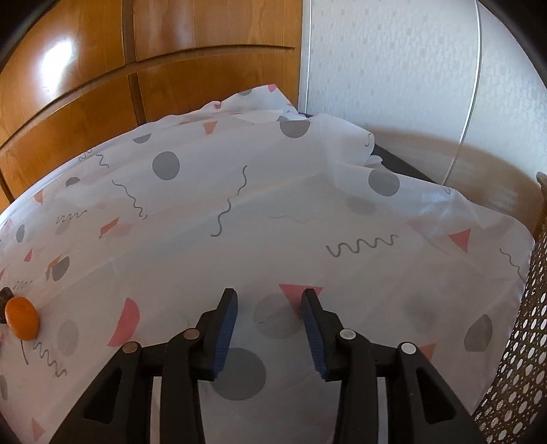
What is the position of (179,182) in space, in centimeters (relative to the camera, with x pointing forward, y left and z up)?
(19.3, 9.0, 5.7)

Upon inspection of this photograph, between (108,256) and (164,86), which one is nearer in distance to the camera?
(108,256)

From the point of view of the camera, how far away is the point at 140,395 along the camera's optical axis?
46mm

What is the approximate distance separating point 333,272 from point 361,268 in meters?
0.02

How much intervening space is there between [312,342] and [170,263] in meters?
0.11

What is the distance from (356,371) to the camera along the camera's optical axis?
0.06m

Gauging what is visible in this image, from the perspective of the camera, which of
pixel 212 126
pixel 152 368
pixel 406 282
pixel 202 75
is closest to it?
pixel 152 368

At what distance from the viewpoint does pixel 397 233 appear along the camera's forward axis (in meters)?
0.16

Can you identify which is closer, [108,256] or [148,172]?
[108,256]

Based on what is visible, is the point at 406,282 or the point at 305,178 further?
the point at 305,178

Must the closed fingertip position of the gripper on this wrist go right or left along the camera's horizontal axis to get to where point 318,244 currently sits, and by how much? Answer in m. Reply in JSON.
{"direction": "right", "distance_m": 0.036}

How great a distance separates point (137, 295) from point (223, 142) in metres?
0.15

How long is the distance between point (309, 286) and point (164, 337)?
0.10 meters

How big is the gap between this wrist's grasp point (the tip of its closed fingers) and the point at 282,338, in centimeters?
3.0

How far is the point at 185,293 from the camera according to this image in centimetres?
12.5

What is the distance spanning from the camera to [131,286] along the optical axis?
0.12 m

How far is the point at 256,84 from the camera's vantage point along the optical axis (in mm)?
381

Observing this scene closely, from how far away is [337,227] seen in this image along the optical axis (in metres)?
0.17

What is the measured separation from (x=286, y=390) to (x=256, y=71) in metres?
0.52

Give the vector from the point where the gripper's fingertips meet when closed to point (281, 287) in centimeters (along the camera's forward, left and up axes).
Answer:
(0.1, -0.7, 0.6)

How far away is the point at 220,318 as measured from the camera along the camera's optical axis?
0.287 feet

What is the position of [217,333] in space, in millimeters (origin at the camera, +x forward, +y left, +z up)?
(78, 21, -39)

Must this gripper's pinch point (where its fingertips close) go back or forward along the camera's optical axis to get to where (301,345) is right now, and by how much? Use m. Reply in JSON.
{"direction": "back", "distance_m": 0.026}

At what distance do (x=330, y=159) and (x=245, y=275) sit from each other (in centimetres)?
13.8

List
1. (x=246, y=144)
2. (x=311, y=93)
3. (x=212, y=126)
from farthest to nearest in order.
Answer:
1. (x=311, y=93)
2. (x=212, y=126)
3. (x=246, y=144)

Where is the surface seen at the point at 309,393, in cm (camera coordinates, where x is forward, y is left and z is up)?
(8.4, -2.1, -7.9)

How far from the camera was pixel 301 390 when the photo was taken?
8.6cm
